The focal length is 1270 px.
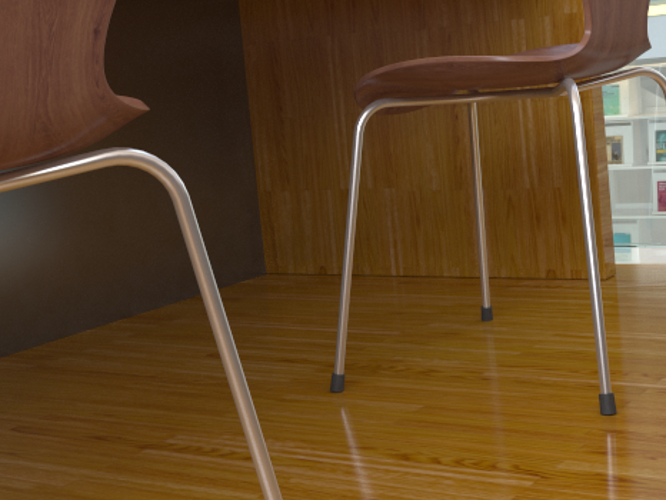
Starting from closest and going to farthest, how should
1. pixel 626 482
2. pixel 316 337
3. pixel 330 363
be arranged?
1. pixel 626 482
2. pixel 330 363
3. pixel 316 337

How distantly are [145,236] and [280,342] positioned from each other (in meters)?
0.47

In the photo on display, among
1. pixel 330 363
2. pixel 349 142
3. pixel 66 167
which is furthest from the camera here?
pixel 349 142

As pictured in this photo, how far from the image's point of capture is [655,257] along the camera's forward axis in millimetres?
7280

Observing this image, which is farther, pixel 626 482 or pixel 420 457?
pixel 420 457

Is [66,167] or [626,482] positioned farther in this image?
[626,482]

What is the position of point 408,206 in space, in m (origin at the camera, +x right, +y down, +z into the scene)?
(0.14, -0.08, 2.34)

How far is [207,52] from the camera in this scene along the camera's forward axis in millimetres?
2408

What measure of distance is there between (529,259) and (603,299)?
25cm

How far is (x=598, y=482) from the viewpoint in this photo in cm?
119

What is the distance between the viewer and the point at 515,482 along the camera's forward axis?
121 centimetres

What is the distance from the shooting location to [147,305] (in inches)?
89.7

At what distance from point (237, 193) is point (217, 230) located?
0.09 m

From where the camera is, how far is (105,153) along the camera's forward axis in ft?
2.75

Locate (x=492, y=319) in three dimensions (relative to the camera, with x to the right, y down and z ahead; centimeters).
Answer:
(24, 10, 193)

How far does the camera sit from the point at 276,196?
2.51m

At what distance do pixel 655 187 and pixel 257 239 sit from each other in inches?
31.1

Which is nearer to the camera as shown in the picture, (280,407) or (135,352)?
(280,407)

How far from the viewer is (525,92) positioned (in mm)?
1585

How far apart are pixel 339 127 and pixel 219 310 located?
1.55 meters

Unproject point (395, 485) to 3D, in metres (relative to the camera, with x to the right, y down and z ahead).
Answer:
(0.06, 0.23, 1.23)

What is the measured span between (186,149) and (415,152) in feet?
1.40

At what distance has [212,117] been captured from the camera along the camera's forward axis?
7.94ft
